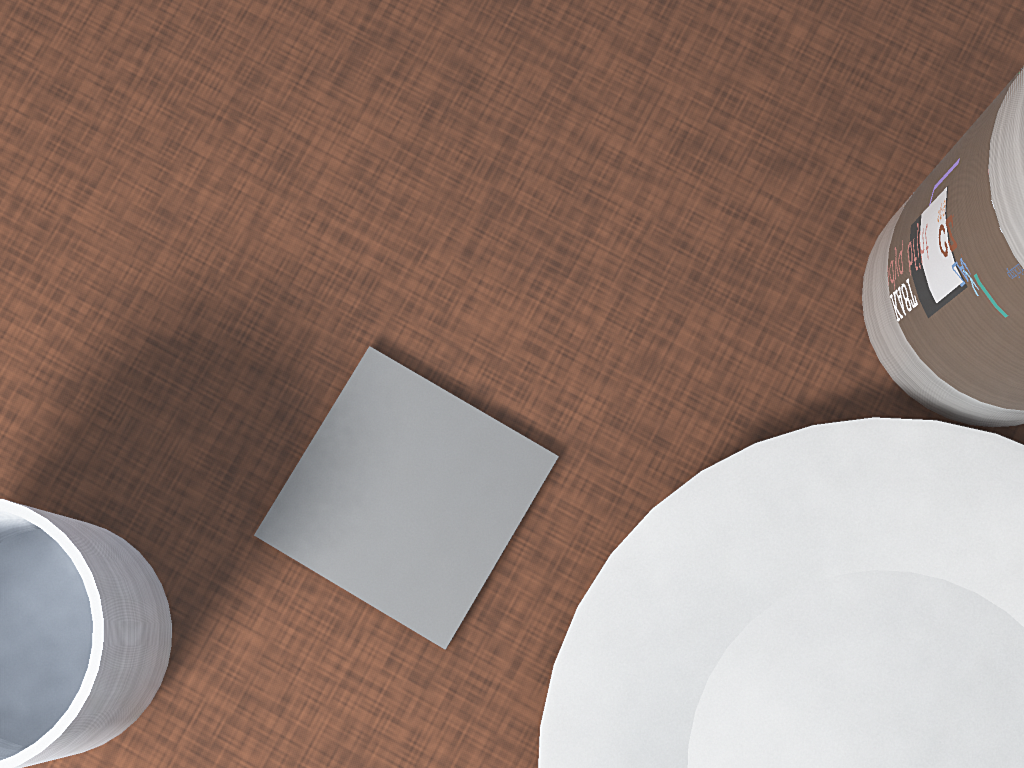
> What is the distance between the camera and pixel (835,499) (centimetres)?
approx. 54.2 cm
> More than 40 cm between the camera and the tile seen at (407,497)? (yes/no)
yes
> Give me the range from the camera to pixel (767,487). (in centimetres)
approx. 54.0 cm
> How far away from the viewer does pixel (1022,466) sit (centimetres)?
approx. 53.8 cm
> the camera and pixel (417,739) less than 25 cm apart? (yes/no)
no
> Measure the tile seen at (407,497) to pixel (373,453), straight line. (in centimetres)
approx. 1.9 cm
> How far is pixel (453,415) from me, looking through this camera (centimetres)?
approx. 55.5 cm
